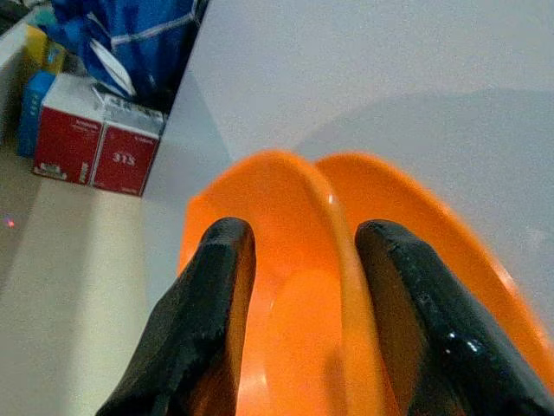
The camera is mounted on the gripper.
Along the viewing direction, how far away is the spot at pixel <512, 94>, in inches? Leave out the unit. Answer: 4.7
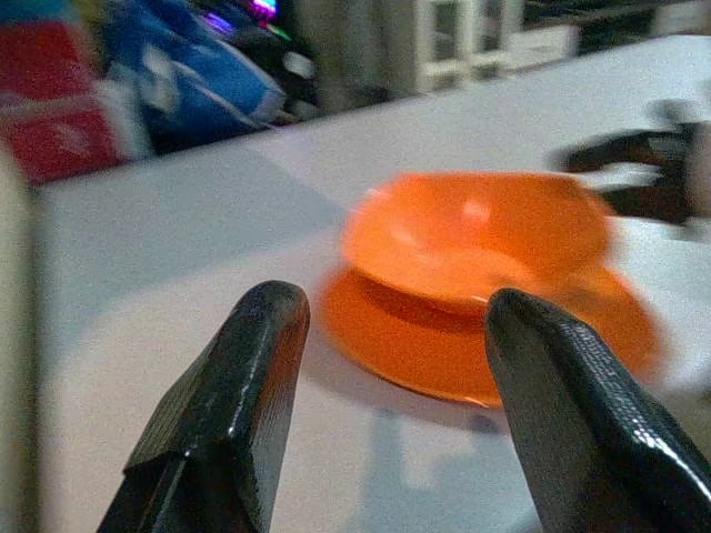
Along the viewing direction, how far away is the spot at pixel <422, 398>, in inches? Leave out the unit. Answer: 10.3
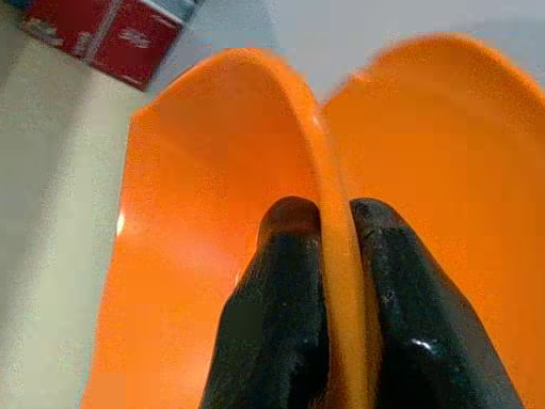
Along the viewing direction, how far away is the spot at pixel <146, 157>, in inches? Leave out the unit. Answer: 7.5
